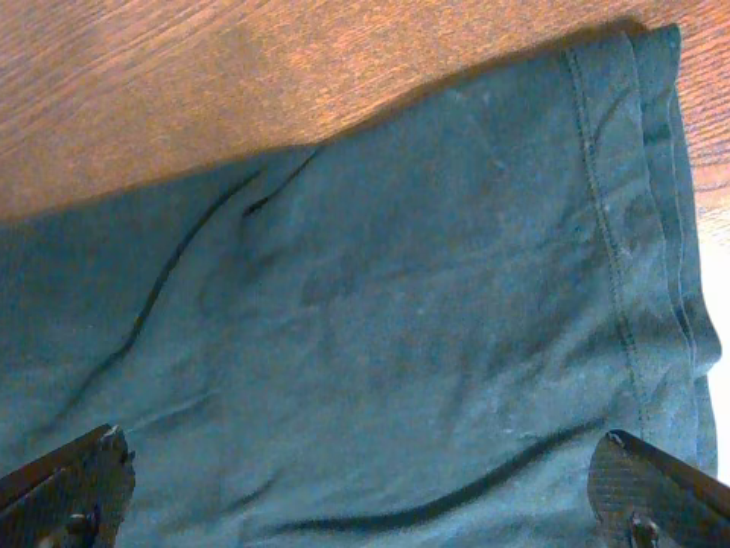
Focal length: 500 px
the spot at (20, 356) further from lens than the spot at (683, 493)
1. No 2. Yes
2. Yes
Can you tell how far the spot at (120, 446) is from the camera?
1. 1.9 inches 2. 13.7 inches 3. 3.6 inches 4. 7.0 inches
3. 3.6 inches
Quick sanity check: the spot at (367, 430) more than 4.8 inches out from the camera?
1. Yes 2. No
1. Yes
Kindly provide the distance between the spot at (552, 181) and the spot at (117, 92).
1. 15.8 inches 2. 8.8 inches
2. 8.8 inches
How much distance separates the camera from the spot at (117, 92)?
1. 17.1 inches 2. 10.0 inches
2. 10.0 inches
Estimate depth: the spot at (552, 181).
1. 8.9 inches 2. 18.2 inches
1. 8.9 inches
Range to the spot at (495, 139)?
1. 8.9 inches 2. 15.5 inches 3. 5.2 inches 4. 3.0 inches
1. 8.9 inches
